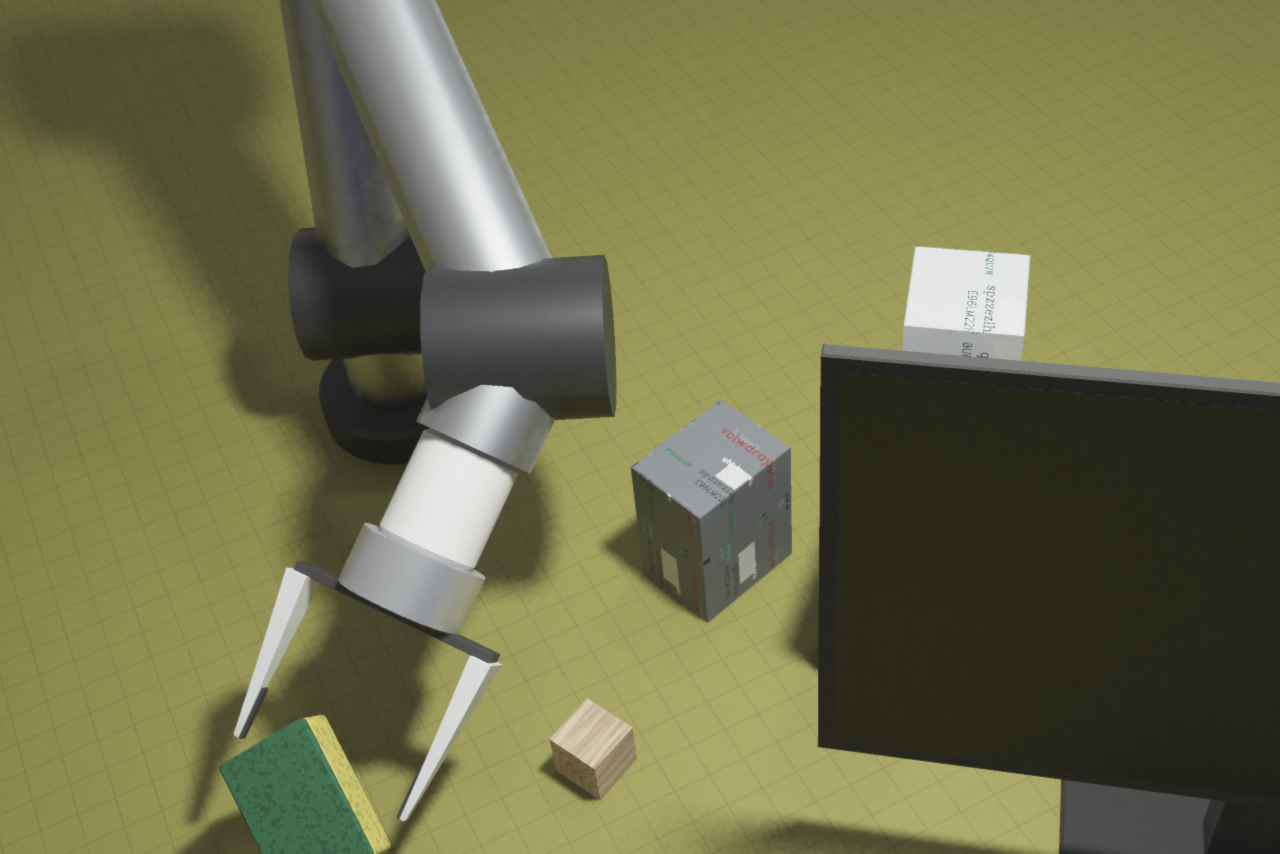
Comparing how far pixel [2, 355] and the box @ [714, 509] are from the camera, the nearer is the box @ [714, 509].
Weighing pixel [349, 631] against pixel [1151, 478] for camera distance, the nearer is pixel [1151, 478].
Between the cube @ [593, 748] and pixel [371, 347], the one that comes first in depth is the cube @ [593, 748].
